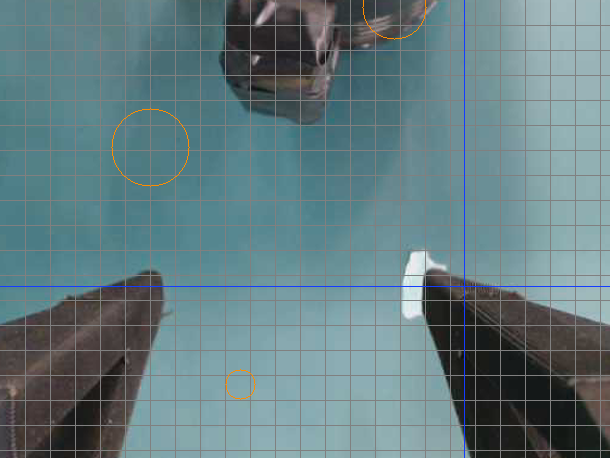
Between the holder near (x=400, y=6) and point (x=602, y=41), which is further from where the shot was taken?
point (x=602, y=41)
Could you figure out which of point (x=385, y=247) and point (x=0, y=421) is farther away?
point (x=385, y=247)
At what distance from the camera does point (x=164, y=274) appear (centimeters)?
20.7 centimeters
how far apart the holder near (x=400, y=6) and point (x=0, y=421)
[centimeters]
12.7 centimeters
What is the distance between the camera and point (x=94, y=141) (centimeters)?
21.0 centimeters
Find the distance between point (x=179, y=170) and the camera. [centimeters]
20.8 centimeters
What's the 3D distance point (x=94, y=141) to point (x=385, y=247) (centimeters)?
8.4 centimeters
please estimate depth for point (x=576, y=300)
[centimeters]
20.2 centimeters
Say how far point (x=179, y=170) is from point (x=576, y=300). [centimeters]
11.1 centimeters
